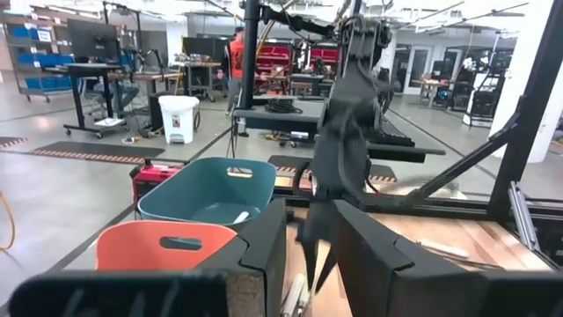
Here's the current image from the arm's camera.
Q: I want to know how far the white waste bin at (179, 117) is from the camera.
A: 370 cm
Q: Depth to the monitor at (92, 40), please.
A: 359 cm
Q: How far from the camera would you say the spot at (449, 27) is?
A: 526 cm
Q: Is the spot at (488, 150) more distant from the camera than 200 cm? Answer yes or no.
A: no
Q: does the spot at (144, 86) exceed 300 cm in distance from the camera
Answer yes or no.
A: yes
